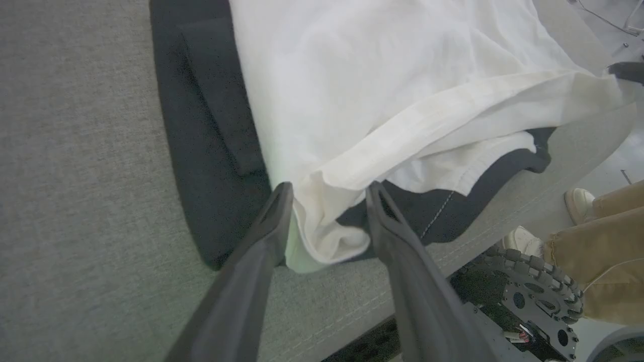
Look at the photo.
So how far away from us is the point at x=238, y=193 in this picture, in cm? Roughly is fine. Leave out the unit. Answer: 14
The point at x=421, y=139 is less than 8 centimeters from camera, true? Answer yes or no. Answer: No.
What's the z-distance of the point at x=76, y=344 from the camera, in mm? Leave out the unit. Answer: 107
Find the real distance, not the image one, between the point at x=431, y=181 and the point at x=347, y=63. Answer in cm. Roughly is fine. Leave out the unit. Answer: 9
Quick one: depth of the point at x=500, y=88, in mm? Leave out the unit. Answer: 171
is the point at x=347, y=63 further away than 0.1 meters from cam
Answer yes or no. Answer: Yes.
